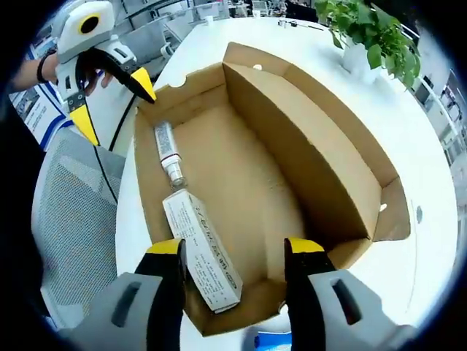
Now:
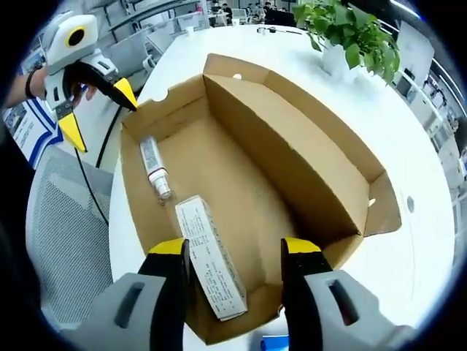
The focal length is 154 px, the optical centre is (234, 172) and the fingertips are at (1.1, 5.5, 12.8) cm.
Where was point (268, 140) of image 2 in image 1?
[286, 133]
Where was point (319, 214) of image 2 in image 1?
[330, 213]
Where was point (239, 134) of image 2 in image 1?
[257, 125]
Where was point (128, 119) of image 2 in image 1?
[144, 103]
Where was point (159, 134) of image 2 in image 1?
[174, 120]
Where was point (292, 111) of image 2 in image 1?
[312, 106]
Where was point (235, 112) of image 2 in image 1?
[254, 102]
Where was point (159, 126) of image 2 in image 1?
[175, 111]
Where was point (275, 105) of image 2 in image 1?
[295, 99]
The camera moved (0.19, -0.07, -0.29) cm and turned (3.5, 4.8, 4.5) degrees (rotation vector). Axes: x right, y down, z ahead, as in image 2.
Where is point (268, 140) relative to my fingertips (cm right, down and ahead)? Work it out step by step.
Match in image 1: (286, 133)
Lens distortion: small
Corrected for the turn = (286, 133) rotated by (-3.5, -4.8, -4.5) degrees = (269, 140)
Parallax in x = 269 − 268 = 1 px, too small to triangulate
Depth by eye ≈ 15.9 cm
Right of the camera ≈ 3.6 cm
Down from the camera ≈ -3.5 cm
From the fingertips = (right, down, depth) − fingertips = (3.6, -3.5, 15.9) − (1.1, 5.5, 12.8) = (2.5, -9.0, 3.1) cm
Between the fingers? no
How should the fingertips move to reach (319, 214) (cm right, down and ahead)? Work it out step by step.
Match in image 1: (330, 213)
Lens distortion: too large to triangulate
Depth by eye ≈ 13.4 cm
Right of the camera ≈ 8.6 cm
Down from the camera ≈ 4.2 cm
From the fingertips = (right, down, depth) − fingertips = (8.6, 4.2, 13.4) − (1.1, 5.5, 12.8) = (7.5, -1.3, 0.6) cm
Between the fingers? no
